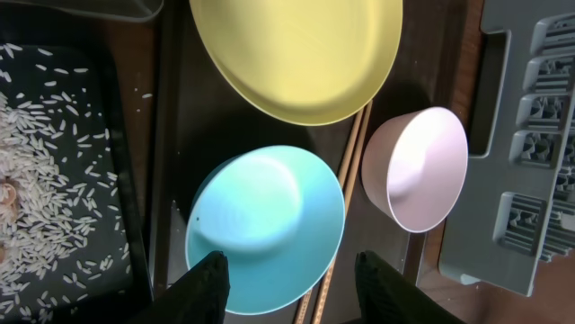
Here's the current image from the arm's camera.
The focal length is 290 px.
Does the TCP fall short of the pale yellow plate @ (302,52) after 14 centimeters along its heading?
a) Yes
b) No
a) Yes
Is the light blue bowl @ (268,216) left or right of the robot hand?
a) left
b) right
a) left
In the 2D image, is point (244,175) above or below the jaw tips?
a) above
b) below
a) above
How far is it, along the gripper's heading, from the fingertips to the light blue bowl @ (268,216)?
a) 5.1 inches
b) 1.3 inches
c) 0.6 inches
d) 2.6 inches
a) 5.1 inches
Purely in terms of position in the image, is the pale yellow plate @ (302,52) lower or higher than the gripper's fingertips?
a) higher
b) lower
a) higher
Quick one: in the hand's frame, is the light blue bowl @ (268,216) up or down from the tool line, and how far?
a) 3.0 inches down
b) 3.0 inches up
a) 3.0 inches down
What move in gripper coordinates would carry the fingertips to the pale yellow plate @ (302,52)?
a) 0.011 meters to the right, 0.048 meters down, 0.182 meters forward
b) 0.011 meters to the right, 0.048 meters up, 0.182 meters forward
b) 0.011 meters to the right, 0.048 meters up, 0.182 meters forward
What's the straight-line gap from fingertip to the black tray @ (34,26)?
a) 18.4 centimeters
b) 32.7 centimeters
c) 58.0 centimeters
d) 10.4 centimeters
a) 18.4 centimeters
